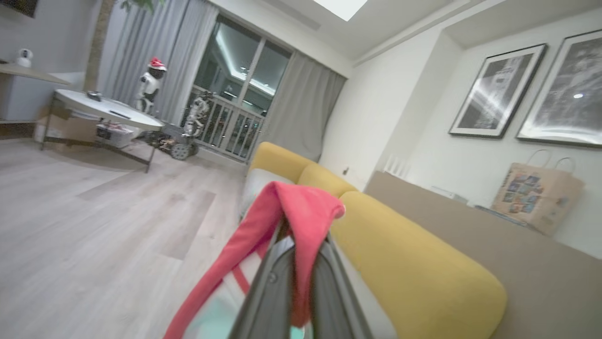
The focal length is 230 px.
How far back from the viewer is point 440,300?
81.6 cm

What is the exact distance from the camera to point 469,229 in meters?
1.07

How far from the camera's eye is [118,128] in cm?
254.7

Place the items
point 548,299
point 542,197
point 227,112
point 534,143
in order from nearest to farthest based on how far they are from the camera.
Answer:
point 548,299, point 542,197, point 534,143, point 227,112

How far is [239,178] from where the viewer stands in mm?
3445

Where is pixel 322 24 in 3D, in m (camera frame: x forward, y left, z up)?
(3.428, -0.317, 2.118)

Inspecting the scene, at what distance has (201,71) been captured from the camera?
3833 mm

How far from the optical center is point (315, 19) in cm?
338.8

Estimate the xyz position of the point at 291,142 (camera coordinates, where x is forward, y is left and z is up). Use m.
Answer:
(3.839, 0.151, 0.427)

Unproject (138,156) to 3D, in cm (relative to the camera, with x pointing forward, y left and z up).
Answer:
(258.0, 178.6, 14.6)

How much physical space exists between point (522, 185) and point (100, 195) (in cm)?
245.1

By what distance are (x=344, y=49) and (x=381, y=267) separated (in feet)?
11.67

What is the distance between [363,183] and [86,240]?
2003 millimetres

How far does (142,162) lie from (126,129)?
79.8 centimetres

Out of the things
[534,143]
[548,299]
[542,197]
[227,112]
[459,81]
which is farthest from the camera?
[227,112]

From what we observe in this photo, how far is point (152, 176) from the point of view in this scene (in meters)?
2.20

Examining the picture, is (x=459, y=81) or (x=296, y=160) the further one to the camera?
(x=296, y=160)

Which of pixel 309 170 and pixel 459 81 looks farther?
pixel 309 170

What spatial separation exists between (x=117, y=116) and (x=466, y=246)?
2.36m

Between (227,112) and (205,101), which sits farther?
(227,112)

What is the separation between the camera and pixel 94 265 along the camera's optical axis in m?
1.01

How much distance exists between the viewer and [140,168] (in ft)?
7.49

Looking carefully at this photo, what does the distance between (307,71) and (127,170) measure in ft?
9.39
